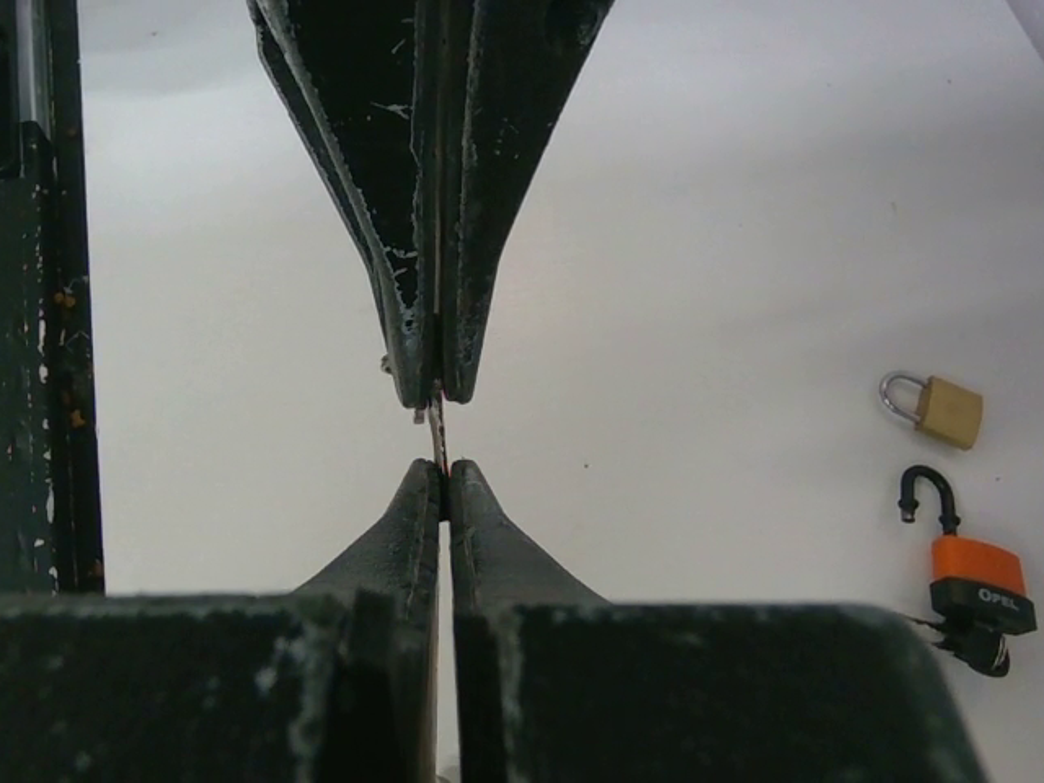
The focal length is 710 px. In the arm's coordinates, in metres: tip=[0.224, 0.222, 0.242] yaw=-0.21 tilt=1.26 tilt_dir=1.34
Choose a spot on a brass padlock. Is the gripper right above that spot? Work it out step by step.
Brass padlock: at (948, 415)
Going straight down, the gripper lands at: (415, 591)
Offset right in the picture ≈ 0.314 m
Offset up in the picture ≈ 0.100 m
Picture right, in the arm's axes = (cos(yaw), sin(yaw)) = (cos(-0.21), sin(-0.21)) = (0.978, -0.208)
Picture up, in the arm's axes = (-sin(yaw), cos(yaw)) = (0.208, 0.978)
Move = offset right · picture right + offset up · picture up = 0.314 · (0.978, -0.208) + 0.100 · (0.208, 0.978) = (0.328, 0.032) m
New position = tip + move = (0.224, 0.222) + (0.328, 0.032) = (0.552, 0.254) m
Length of the move = √(0.328² + 0.032²) = 0.330 m
Lined up (within 0.02 m)? 0.330 ≥ 0.02, so no
